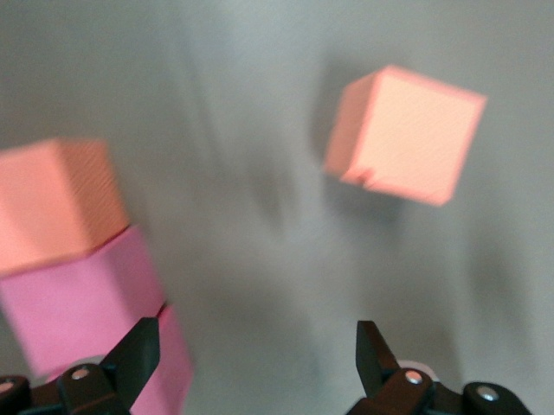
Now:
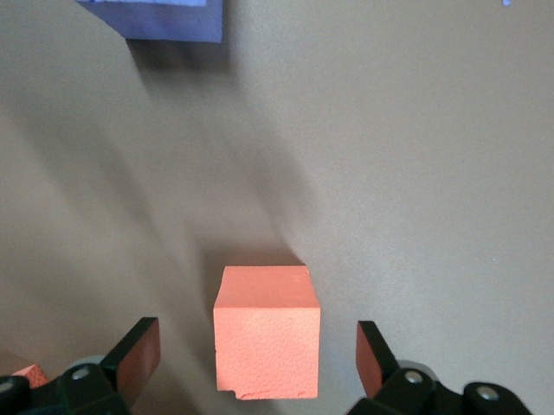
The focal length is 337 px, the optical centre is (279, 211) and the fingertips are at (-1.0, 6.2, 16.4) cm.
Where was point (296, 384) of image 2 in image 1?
[435, 177]
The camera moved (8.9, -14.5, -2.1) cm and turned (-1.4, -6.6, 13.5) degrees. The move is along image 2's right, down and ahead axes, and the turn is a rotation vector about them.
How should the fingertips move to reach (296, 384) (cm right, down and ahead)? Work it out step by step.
Match in image 1: (435, 177)
Lens distortion: small
Corrected for the turn = (435, 177) rotated by (1.4, 6.6, -13.5) degrees = (471, 124)
Disparity in y = 124 - 384 = -260 px
Pixels from centre = 124 - 211 = -87 px
Depth = (focal length · move down - pixels from centre · move ahead) / disparity = (337 · (-14.5) - (-87) · (-2.1)) / (-260) = (-4886.5 - 182.7) / (-260) = -5069.2 / (-260) = 19.5 cm
Right of the camera = (x - centre x) · depth / focal length = (296 - 279) · 19.5 / 337 = 1.0 cm
Down from the camera = (y - centre y) · depth / focal length = (384 - 211) · 19.5 / 337 = 10.0 cm
From the fingertips = (right, down, depth) - fingertips = (1.0, 10.0, 19.5) - (-1.0, 6.2, 16.4) = (2.0, 3.8, 3.1) cm
Between the fingers? no
